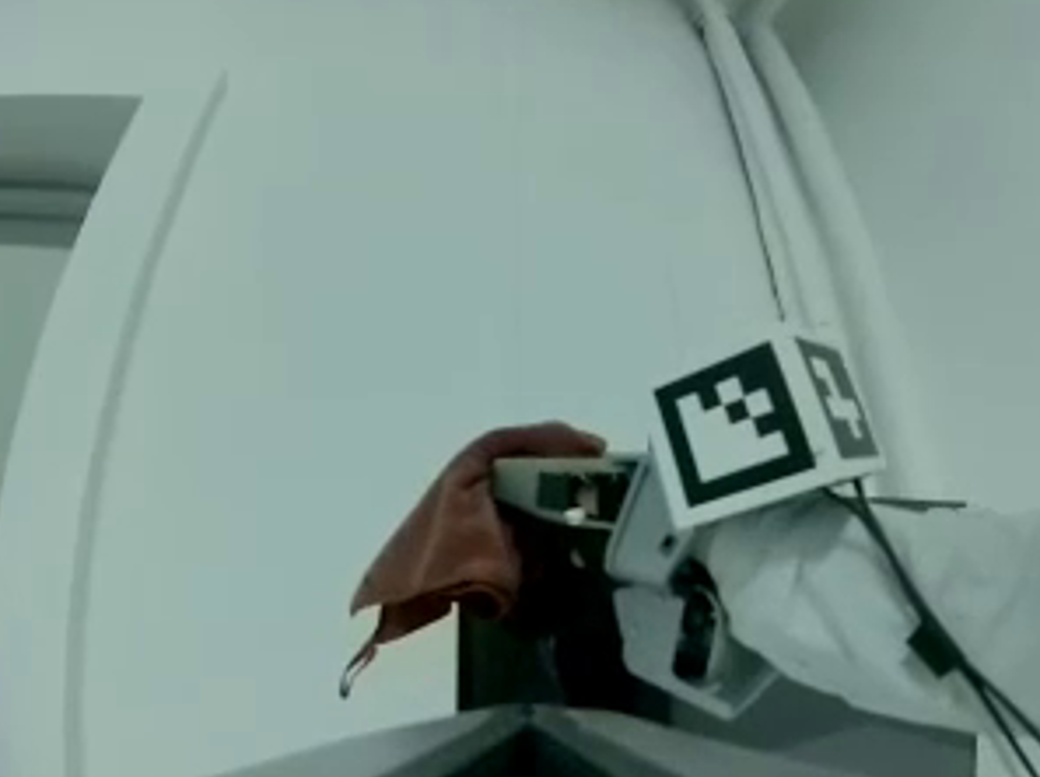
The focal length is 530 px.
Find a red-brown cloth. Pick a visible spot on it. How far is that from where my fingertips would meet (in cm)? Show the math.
Where the fingertips would meet: at (568, 696), depth ≈ 11.0 cm
Red-brown cloth: at (453, 554), depth ≈ 29.5 cm
Forward = object depth - fingertip depth = 29.5 - 11.0 = 18.5 cm
Right of the fingertips ≈ -5.3 cm
Down from the fingertips ≈ 0.4 cm
Straight-line distance = √(forward² + right² + down²) = √(18.5² + (-5.3)² + 0.4²) = 19.2 cm
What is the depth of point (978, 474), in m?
0.878
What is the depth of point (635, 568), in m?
0.212
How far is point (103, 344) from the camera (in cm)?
47.1
